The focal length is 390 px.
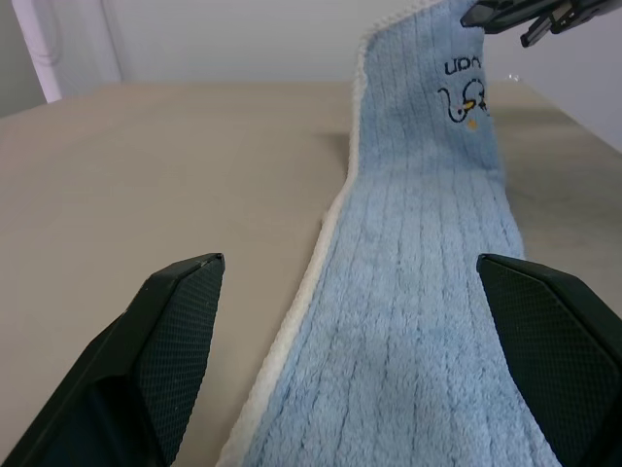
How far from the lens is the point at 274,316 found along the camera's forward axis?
0.178 m

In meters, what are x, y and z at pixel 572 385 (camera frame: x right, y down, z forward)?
(0.046, 0.026, 0.066)

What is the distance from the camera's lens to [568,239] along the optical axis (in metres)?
0.231

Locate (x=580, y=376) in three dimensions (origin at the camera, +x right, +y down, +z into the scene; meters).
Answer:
(0.046, 0.024, 0.064)

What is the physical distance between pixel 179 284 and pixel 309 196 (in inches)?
8.27

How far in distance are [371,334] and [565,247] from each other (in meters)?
0.144

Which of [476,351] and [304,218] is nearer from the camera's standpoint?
[476,351]

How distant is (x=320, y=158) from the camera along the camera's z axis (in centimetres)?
34.2

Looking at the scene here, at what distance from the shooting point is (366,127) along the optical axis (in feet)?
1.033

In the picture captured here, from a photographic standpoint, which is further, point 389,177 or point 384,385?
point 389,177

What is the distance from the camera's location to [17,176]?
0.341 m

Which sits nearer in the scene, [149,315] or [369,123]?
[149,315]

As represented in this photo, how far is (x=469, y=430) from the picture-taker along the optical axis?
0.124m

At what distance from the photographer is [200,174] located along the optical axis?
32.3 cm

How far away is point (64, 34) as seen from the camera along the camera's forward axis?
73.0cm

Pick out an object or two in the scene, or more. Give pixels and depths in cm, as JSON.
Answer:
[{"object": "towel", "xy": [419, 292], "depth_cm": 18.3}]

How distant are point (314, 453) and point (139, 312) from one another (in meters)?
0.083

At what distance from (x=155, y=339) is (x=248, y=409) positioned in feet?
0.272
